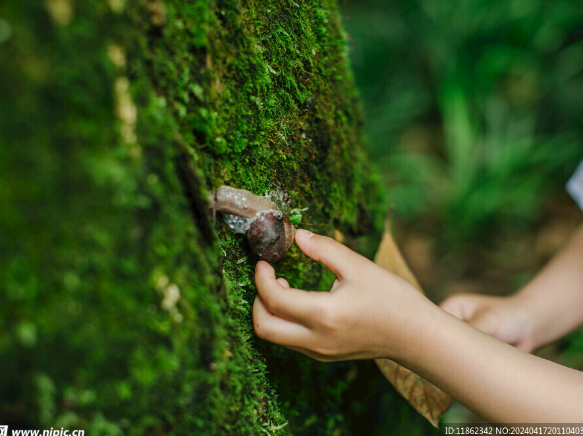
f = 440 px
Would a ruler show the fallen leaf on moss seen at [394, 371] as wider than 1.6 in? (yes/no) yes
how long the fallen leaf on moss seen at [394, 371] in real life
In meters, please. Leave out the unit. 0.130
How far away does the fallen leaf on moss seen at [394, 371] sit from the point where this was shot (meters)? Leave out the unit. 0.271
